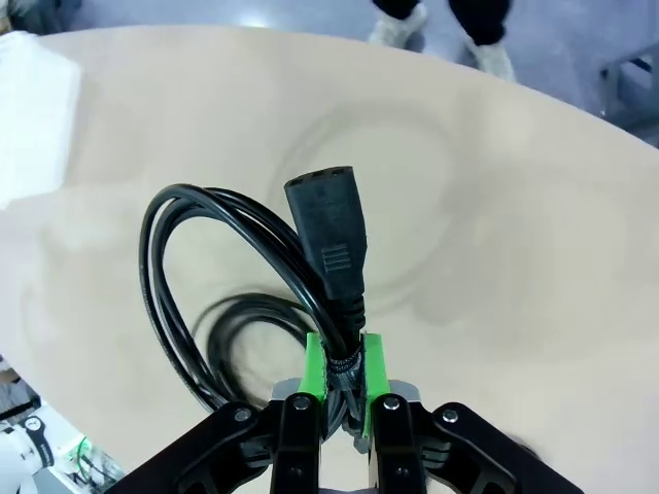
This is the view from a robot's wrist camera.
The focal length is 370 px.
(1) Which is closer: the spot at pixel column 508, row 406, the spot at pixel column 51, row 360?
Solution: the spot at pixel column 508, row 406
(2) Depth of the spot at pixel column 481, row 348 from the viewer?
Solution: ~28.8 cm
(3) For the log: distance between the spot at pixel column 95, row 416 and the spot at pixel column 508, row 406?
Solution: ~53.8 cm
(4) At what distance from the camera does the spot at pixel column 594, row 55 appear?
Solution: ~88.0 cm
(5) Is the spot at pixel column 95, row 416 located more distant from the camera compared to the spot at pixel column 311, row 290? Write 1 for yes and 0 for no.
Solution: 1
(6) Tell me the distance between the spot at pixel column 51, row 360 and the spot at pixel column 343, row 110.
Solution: ~55.3 cm
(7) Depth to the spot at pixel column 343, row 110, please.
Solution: ~29.2 cm
